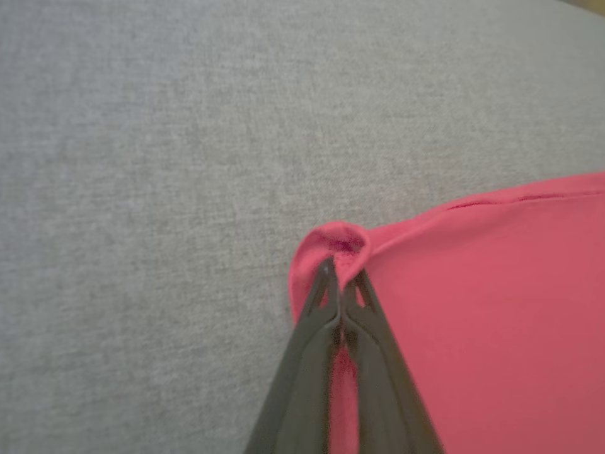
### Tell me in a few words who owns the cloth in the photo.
Can't tell from the photo.

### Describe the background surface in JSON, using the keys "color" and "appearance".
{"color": "gray", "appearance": "plain, finely textured"}

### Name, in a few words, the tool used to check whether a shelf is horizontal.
A spirit level.

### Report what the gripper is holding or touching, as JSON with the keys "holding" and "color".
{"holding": "fabric", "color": "pinkish red"}

### Distance from camera to the point at [327, 59]: does it exceed 32 cm?
No

